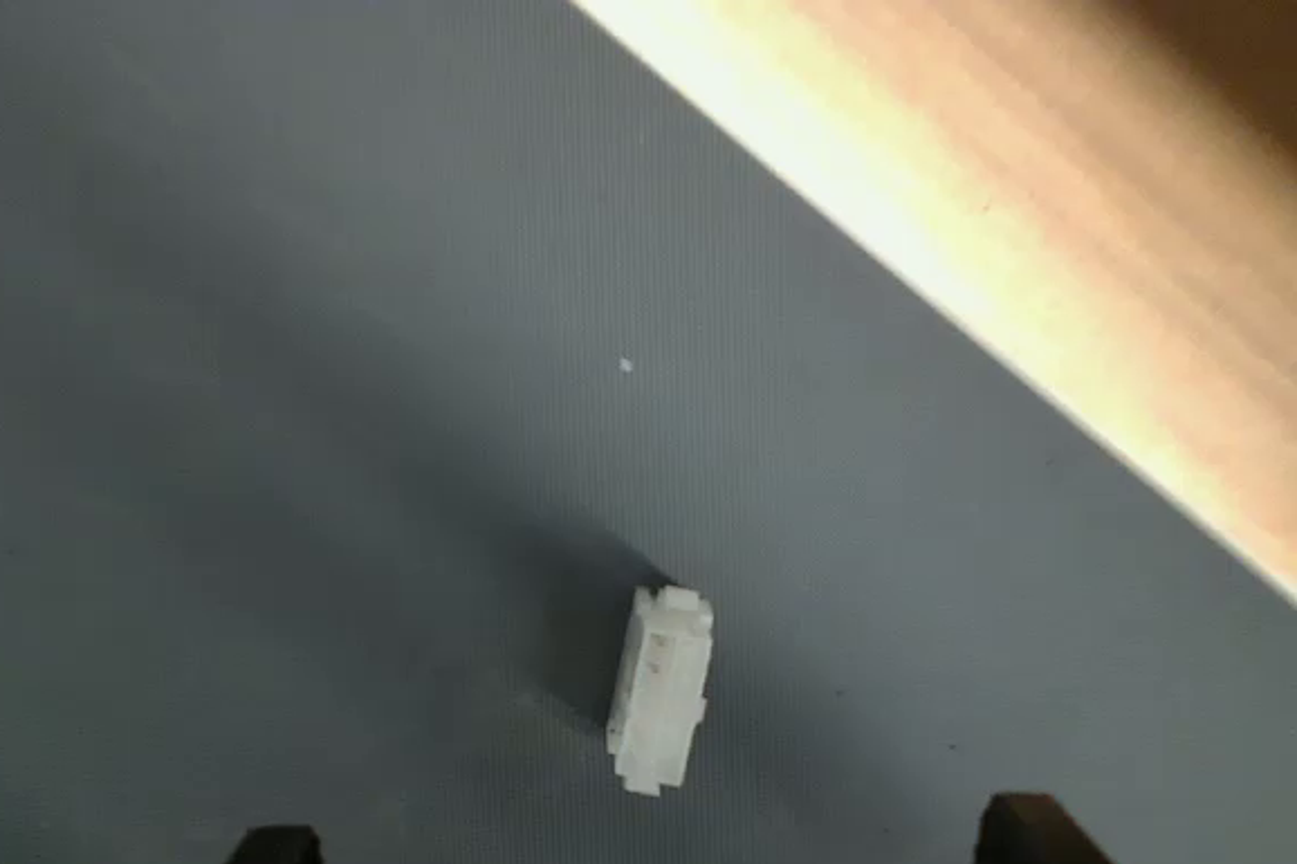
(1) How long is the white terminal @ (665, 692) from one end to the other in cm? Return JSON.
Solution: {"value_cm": 3.2}
